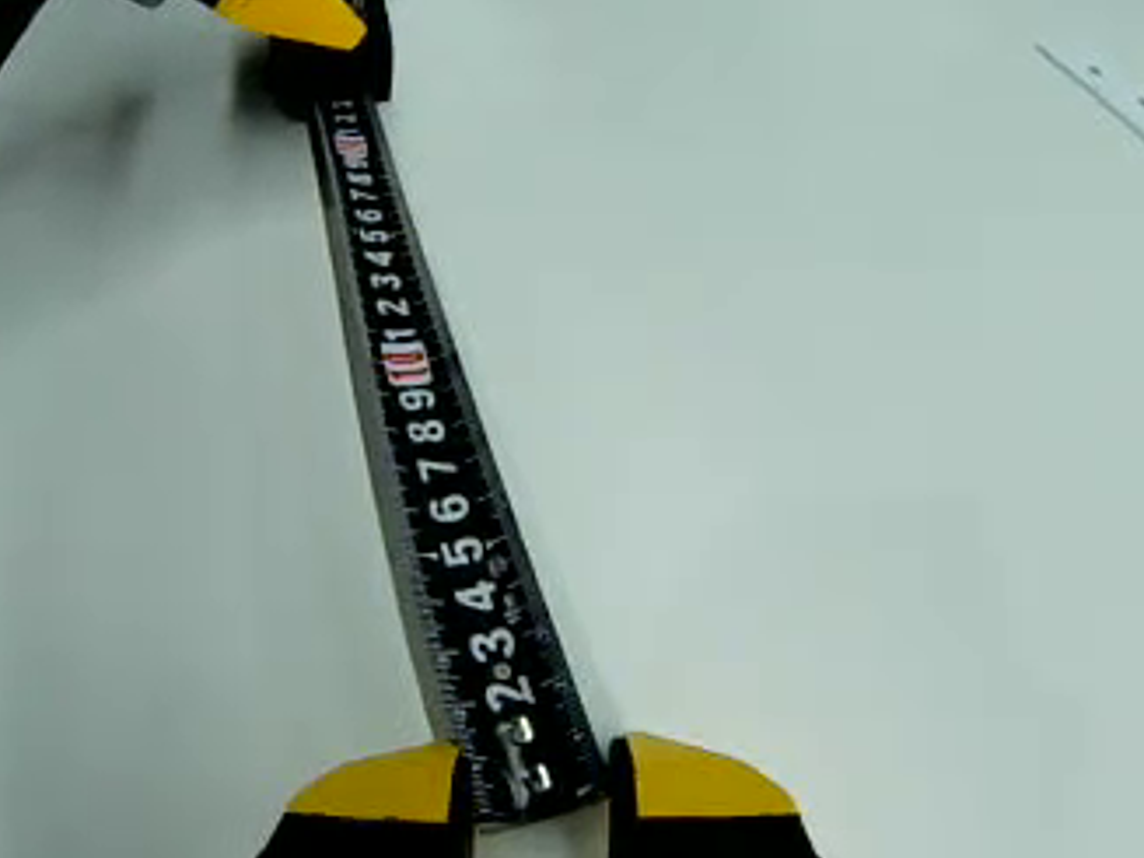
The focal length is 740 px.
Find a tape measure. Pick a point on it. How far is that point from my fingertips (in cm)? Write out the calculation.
Where the fingertips would meet: at (565, 719), depth ≈ 12.5 cm
Tape measure: at (491, 667), depth ≈ 12.1 cm
Ahead = object depth - fingertip depth = 12.1 - 12.5 = -0.4 cm
Right of the fingertips ≈ -1.3 cm
Down from the fingertips ≈ -1.2 cm
Distance = √(ahead² + right² + down²) = √((-0.4)² + (-1.3)² + (-1.2)²) = 1.8 cm
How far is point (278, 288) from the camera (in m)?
0.198
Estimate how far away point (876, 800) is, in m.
0.115
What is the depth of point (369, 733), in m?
0.127
